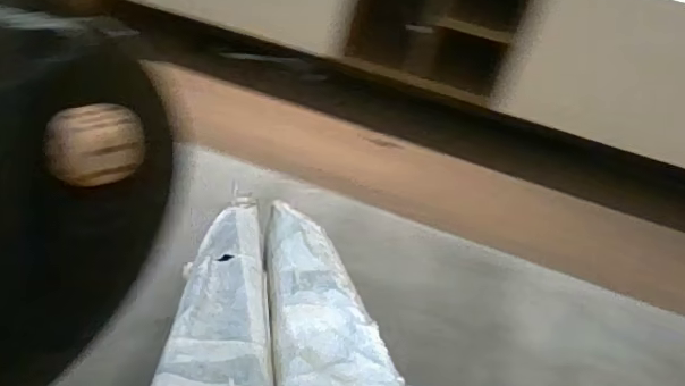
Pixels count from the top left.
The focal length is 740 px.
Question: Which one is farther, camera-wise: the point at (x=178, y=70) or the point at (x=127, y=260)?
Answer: point at (x=178, y=70)

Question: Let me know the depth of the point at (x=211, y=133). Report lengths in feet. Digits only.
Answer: 5

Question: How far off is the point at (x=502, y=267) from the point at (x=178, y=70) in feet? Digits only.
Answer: 3

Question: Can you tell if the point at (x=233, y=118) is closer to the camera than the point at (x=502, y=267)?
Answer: No.

